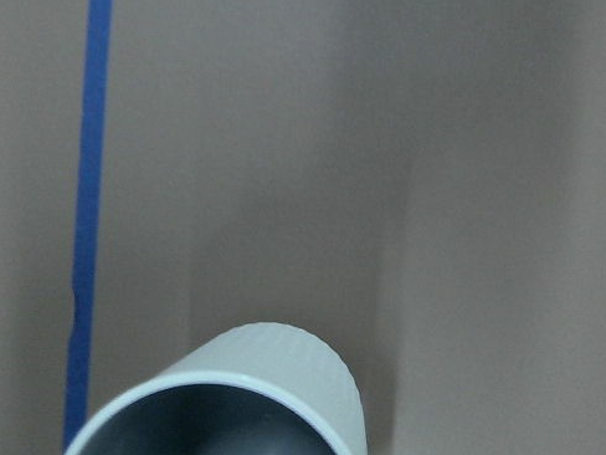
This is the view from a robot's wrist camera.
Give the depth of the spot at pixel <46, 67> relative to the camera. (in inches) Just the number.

9.7

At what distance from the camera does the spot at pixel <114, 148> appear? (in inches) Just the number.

9.8

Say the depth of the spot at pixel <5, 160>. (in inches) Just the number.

9.9

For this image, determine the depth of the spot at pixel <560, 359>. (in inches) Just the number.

9.6

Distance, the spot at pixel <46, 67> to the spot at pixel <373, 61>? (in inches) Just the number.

5.5

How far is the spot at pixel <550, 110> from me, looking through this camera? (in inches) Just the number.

9.3

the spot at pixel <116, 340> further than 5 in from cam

Yes

